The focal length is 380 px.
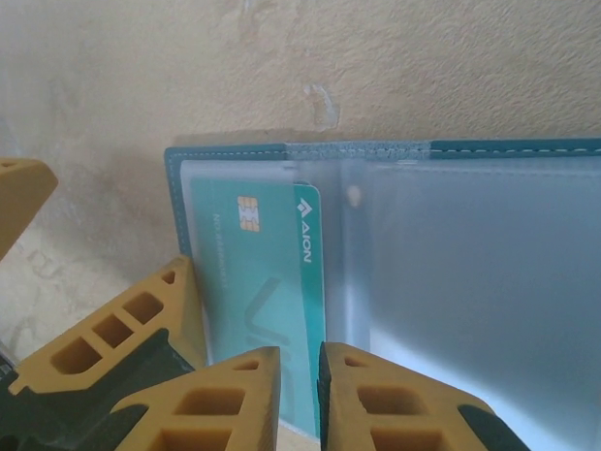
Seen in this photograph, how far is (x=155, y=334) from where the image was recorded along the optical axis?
114 millimetres

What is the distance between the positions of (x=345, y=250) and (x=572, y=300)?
0.056 meters

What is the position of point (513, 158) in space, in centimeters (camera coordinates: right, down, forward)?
(4.7, -1.5, 8.5)

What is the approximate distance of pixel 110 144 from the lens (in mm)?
176

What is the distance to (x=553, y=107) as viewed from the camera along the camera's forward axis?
79mm

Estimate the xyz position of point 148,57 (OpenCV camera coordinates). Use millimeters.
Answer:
(-59, -65, 146)

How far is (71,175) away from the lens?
0.204 metres

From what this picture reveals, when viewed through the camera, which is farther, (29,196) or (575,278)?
(29,196)

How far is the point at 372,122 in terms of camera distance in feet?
0.337

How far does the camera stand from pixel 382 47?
0.315ft

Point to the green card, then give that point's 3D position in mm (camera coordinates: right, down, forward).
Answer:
(268, 273), at (-10, 16, 123)

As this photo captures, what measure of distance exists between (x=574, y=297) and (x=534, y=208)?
0.072 feet

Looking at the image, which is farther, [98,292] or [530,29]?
[98,292]

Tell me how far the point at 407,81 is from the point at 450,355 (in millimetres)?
73

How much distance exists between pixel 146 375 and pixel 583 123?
0.413 ft

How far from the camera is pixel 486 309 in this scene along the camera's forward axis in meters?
0.095

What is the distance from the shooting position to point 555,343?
8.8cm

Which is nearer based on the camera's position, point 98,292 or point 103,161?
point 103,161
